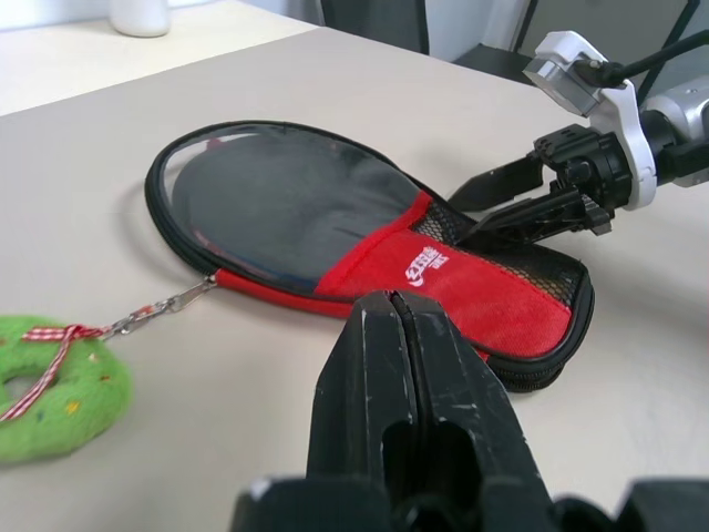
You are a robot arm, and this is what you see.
Q: Please tell me whether the spot at (92, 457) or the spot at (603, 65) is farther from the camera.
A: spot at (603, 65)
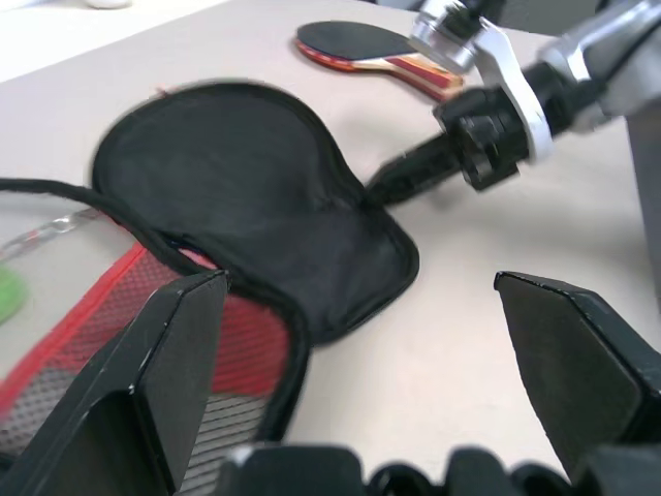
Q: Please tell me whether the spot at (395, 93) or the spot at (634, 392) is farther from the camera.
A: spot at (395, 93)
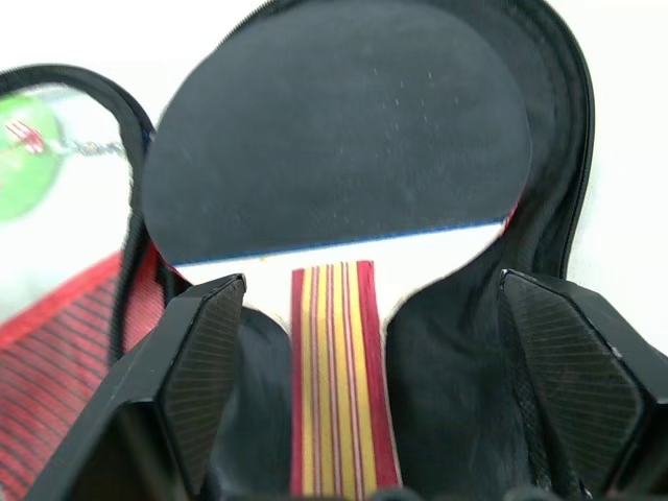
Q: Please tell me whether the spot at (591, 431) or the spot at (229, 156) is farther from the camera.
A: spot at (229, 156)
